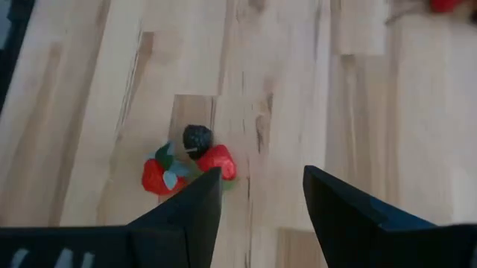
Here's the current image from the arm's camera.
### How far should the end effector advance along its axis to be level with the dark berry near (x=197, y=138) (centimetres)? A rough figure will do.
8

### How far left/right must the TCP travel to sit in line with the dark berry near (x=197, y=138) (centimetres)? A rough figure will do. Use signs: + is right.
-5

